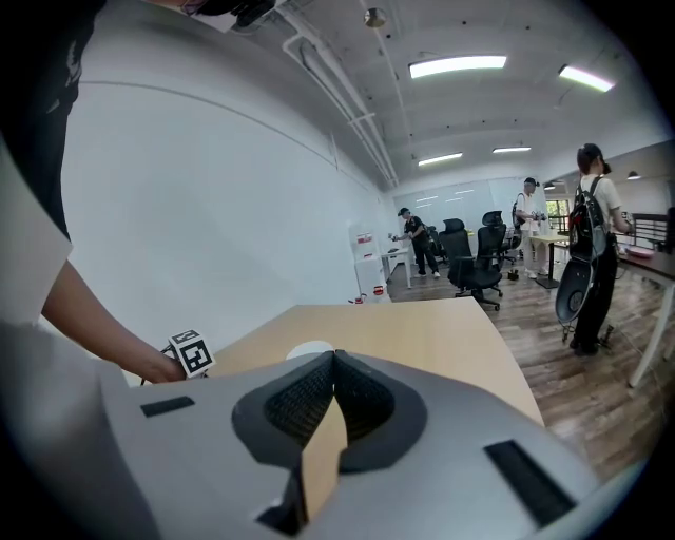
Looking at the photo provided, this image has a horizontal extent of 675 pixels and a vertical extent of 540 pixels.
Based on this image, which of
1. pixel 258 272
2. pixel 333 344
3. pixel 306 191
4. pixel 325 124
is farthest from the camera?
pixel 325 124

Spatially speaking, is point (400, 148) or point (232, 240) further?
point (400, 148)

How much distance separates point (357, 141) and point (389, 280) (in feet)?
10.234

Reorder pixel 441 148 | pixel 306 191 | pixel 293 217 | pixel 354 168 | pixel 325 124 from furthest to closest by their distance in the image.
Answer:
pixel 441 148 > pixel 354 168 > pixel 325 124 > pixel 306 191 > pixel 293 217

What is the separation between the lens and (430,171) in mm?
3564

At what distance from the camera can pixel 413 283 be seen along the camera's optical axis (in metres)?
3.011

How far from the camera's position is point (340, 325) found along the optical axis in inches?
25.01

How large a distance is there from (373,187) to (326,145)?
2144mm

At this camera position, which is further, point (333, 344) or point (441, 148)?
point (441, 148)

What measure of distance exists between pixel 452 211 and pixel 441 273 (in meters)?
1.916

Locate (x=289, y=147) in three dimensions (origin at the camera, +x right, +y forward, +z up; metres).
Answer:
(-0.397, 1.089, 1.034)

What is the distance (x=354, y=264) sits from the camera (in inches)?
75.90

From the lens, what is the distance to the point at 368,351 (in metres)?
0.433

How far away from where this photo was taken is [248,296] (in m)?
0.743

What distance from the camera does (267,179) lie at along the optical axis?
2.943 ft

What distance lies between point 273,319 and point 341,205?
1.485 meters

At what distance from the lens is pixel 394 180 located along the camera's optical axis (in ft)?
12.149

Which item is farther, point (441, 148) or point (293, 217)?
point (441, 148)

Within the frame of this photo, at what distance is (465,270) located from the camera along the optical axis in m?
1.521

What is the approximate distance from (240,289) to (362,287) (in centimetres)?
147.2

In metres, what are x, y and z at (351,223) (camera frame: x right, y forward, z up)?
(0.183, 2.017, 0.641)

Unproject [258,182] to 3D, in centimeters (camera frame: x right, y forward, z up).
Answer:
(-47.9, 84.1, 54.5)

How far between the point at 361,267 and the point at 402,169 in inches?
149.53
